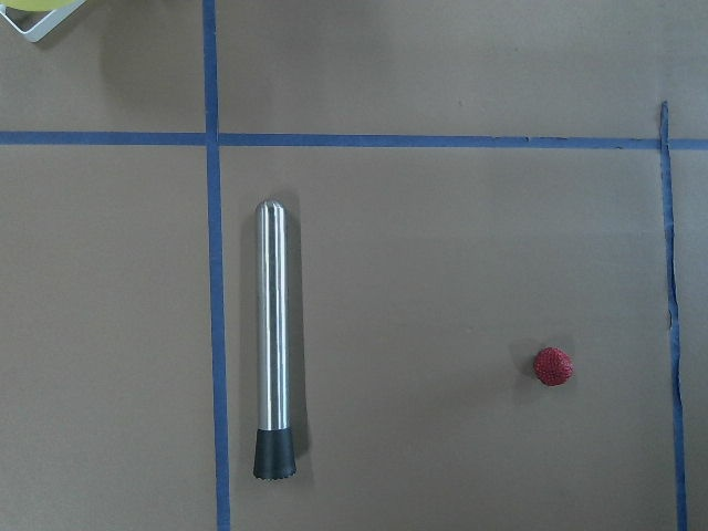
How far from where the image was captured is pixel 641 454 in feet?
1.498

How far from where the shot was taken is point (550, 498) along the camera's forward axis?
441 millimetres

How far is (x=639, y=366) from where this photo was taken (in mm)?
459

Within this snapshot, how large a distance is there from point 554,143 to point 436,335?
0.199 m

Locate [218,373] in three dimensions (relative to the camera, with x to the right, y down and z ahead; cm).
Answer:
(-10.5, 8.1, 39.8)

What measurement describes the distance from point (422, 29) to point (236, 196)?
211 mm

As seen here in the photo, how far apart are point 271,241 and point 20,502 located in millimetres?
264

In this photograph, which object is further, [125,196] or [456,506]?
[456,506]

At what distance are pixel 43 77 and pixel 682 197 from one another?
54.6cm

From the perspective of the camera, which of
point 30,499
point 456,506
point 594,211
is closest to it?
point 30,499

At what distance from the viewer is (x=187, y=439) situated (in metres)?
0.393

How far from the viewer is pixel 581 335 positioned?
450mm

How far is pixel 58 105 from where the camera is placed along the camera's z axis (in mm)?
384

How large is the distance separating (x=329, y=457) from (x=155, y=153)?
27.4 centimetres

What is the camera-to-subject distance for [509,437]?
1.433ft

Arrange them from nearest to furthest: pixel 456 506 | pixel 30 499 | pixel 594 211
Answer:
1. pixel 30 499
2. pixel 456 506
3. pixel 594 211

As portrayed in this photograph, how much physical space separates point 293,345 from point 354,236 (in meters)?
0.101

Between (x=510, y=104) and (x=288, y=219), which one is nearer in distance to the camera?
(x=288, y=219)

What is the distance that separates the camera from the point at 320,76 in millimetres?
418

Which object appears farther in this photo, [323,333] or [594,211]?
[594,211]

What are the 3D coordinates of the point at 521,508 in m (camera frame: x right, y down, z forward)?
(0.142, 0.204, 0.436)

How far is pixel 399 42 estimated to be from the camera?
430 millimetres

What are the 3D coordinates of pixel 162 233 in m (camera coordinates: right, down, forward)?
(-0.147, -0.027, 0.394)
